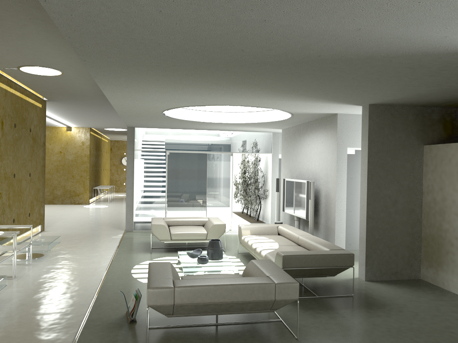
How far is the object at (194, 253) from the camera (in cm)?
650.5
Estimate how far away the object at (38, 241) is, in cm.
713.2
